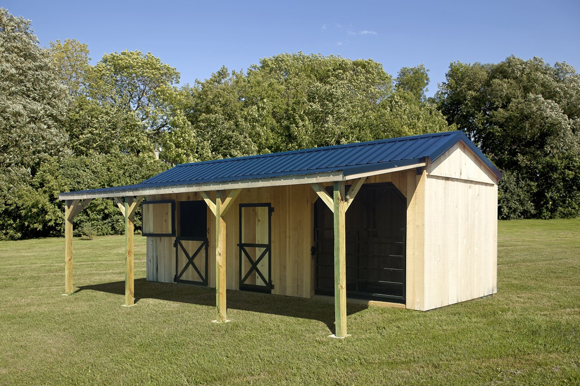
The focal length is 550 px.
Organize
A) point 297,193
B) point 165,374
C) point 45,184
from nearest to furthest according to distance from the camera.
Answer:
point 165,374 → point 297,193 → point 45,184

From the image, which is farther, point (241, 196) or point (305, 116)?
point (305, 116)

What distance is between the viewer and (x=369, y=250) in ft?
43.0

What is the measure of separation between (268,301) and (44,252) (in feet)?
45.9

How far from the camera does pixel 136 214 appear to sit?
26453 mm

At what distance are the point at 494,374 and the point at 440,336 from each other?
162 cm

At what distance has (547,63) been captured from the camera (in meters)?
33.6

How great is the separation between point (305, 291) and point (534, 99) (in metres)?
25.5

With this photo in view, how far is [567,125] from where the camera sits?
99.1ft

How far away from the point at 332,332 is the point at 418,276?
2.11 metres

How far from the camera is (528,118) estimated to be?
104 ft

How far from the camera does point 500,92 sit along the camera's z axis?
110 feet

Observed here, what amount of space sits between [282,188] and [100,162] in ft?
60.8

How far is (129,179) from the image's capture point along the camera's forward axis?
27.0 meters

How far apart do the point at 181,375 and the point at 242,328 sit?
2.27 meters

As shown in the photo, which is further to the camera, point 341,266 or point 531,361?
point 341,266

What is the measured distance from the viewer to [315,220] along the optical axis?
37.0 ft

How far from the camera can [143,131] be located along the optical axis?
34312mm

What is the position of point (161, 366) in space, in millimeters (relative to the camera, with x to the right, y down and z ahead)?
(-1460, 1979, 6312)

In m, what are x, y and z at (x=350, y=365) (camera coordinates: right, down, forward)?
(0.68, 1.93, 6.20)

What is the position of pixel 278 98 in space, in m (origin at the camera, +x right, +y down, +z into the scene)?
(-0.77, -6.30, 36.81)

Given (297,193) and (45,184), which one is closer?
(297,193)

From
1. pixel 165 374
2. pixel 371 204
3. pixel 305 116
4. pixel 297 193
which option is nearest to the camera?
pixel 165 374
